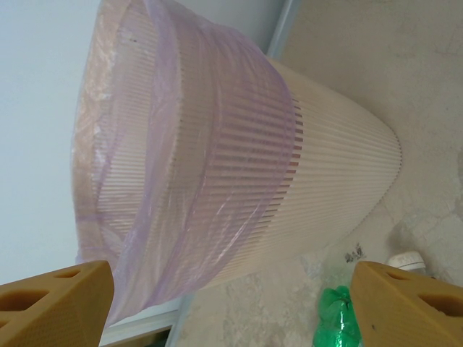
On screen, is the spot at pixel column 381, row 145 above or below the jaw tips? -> above
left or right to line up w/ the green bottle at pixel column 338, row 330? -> right
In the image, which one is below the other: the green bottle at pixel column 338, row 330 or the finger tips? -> the green bottle at pixel column 338, row 330
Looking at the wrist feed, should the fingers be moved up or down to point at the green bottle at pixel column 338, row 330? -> down
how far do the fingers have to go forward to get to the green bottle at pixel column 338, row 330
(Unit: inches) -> 5.6 inches
